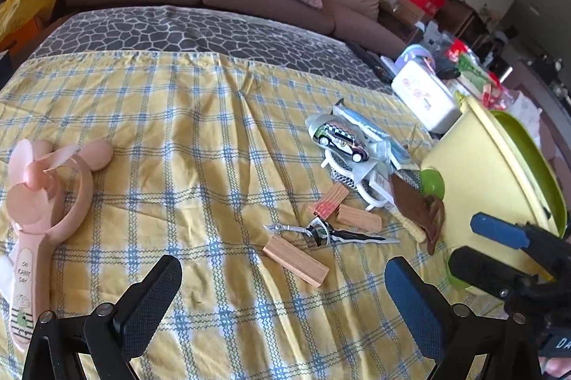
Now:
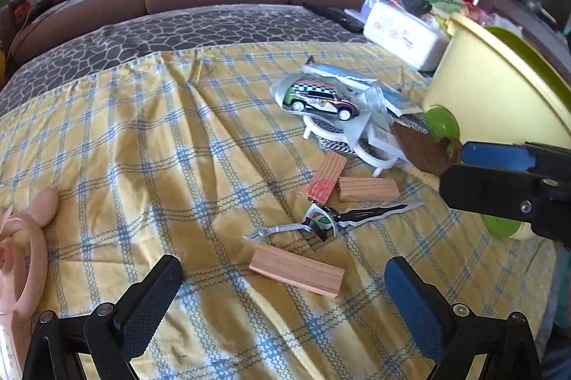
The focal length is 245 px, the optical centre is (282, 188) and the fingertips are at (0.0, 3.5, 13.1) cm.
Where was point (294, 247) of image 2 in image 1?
[297, 244]
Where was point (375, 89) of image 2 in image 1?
[386, 143]
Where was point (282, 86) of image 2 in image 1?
[317, 122]
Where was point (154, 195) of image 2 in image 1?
[201, 176]
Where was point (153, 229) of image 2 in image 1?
[198, 201]
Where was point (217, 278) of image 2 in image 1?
[240, 250]
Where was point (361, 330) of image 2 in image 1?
[331, 318]
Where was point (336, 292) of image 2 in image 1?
[320, 283]
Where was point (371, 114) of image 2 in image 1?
[377, 162]
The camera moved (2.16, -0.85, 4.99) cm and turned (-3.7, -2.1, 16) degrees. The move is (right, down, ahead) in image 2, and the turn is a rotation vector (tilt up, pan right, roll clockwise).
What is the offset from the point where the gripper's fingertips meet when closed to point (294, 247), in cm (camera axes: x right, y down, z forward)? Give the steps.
Same point in image 1: (297, 244)
Lens distortion: small
With the camera's turn undone = (297, 244) rotated by (3.7, 2.1, -16) degrees = (318, 220)
Parallax in y = 220 - 247 = -27 px
Pixels from centre = 220 - 188 = 32 px
Depth = (focal length * move down - pixels from centre * move ahead) / parallax = (245 * (-0.85) - 32 * 4.99) / (-27) = (-208.25 - 159.68) / (-27) = -367.93 / (-27) = 13.6 cm
Right of the camera = (x - centre x) * depth / focal length = (294 - 282) * 13.6 / 245 = 0.7 cm
Down from the camera = (y - centre y) * depth / focal length = (247 - 188) * 13.6 / 245 = 3.3 cm
From the fingertips = (right, down, depth) - fingertips = (0.7, 3.3, 13.6) - (0.0, 3.5, 13.1) = (0.7, -0.2, 0.5) cm
If I closed now, would that point be between the fingertips? maybe
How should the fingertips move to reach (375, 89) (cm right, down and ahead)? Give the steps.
Same point in image 1: (386, 143)
Lens distortion: too large to triangulate
Depth ≈ 20.2 cm
Right of the camera ≈ 8.6 cm
Down from the camera ≈ -9.1 cm
From the fingertips = (right, down, depth) - fingertips = (8.6, -9.1, 20.2) - (0.0, 3.5, 13.1) = (8.6, -12.6, 7.1) cm
If I closed now, would that point be between the fingertips? no
